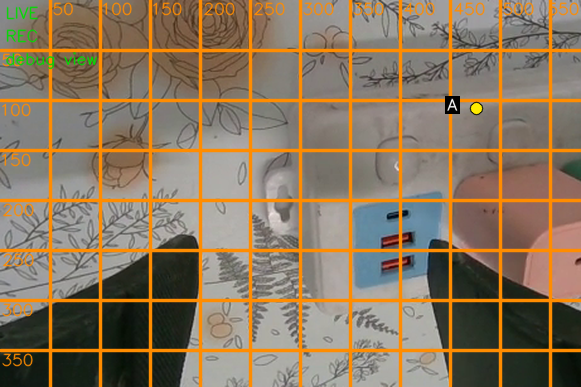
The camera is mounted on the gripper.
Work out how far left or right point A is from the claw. I'd say 2.2 inches right.
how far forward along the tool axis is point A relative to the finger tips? Close to 1.7 inches.
